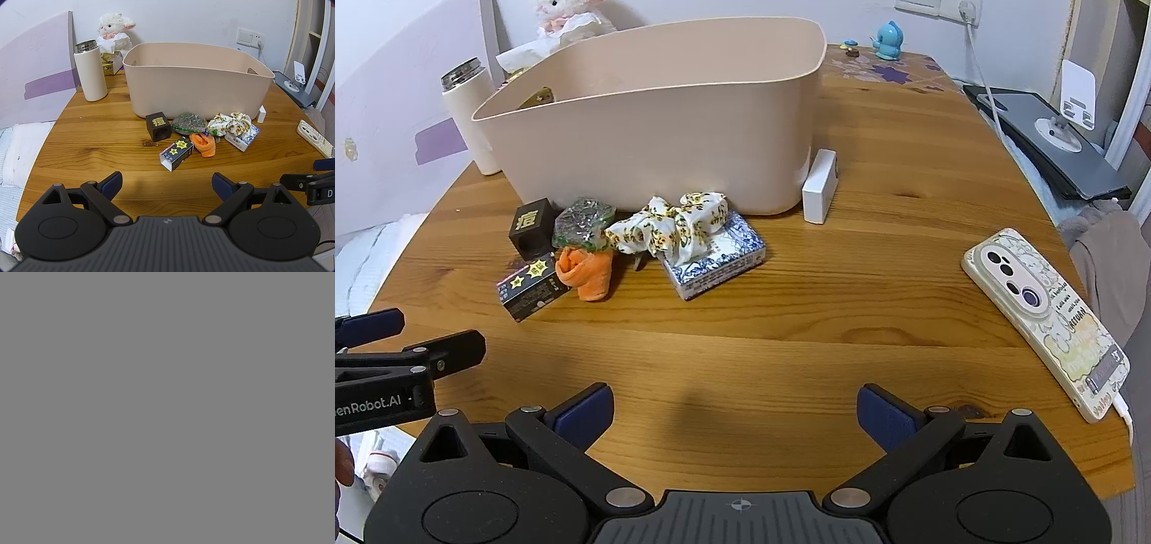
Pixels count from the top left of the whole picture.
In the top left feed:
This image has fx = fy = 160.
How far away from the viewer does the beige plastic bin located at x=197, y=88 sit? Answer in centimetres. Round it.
About 25 centimetres.

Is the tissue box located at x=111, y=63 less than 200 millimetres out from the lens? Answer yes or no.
No

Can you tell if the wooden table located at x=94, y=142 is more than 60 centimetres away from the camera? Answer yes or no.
No

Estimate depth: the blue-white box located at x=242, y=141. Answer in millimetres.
Its depth is about 242 millimetres.

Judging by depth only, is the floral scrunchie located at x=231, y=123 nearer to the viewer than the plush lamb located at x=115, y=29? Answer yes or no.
Yes

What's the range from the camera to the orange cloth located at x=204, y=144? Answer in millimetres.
About 238 millimetres from the camera.

